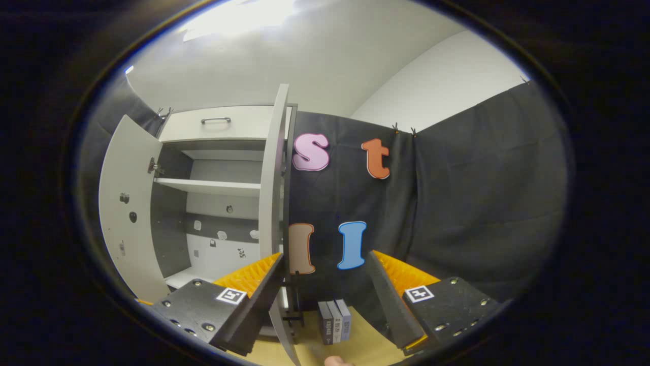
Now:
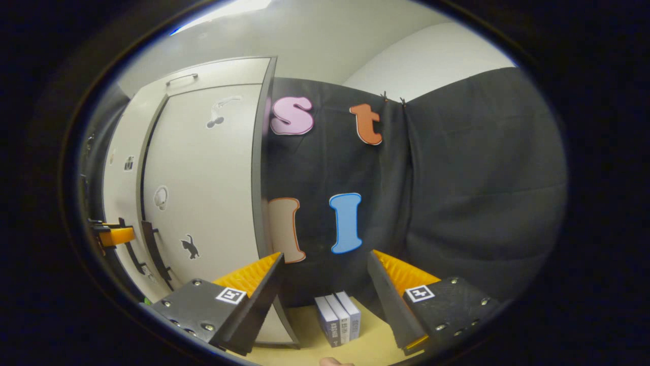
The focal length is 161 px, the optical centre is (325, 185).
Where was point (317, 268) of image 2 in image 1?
[324, 280]
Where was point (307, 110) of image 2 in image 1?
[324, 147]
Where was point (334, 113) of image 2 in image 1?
[348, 149]
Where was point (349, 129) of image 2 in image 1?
[360, 165]
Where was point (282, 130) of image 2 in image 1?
[302, 166]
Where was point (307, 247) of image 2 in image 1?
[317, 263]
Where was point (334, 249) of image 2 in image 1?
[340, 265]
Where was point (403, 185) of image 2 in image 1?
[406, 214]
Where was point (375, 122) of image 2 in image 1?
[384, 156]
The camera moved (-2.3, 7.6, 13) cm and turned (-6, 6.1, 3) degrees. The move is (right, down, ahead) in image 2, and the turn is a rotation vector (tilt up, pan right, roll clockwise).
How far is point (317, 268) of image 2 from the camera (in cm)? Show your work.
Match in image 1: (324, 280)
Lens distortion: too large to triangulate
Estimated depth ≈ 62.8 cm
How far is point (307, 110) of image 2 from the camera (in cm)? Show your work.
Match in image 1: (324, 147)
Lens distortion: too large to triangulate
Estimated depth ≈ 63.4 cm
